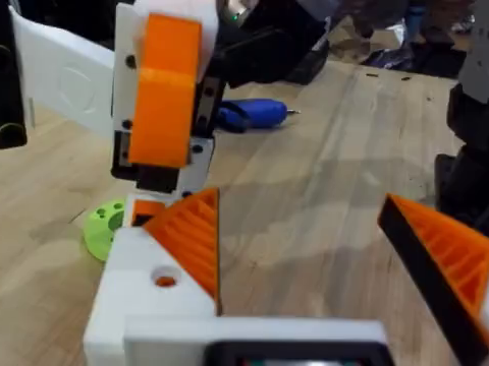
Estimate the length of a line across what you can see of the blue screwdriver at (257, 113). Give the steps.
True span ≈ 4.7 cm
Endpoints: (257, 99), (259, 128)
Apparent span = sqrt((259 - 257)^2 + (128 - 99)^2) = 29 px
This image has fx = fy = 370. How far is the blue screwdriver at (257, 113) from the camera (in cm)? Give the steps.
Distance from the camera = focal length * true span / apparent span = 370 * 4.7 / 29 = 60.0 cm
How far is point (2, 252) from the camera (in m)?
0.38
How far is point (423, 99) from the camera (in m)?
0.74
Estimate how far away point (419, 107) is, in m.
0.71
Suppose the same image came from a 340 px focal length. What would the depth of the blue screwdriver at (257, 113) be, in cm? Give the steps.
Distance from the camera = focal length * true span / apparent span = 340 * 4.7 / 29 = 55.1 cm
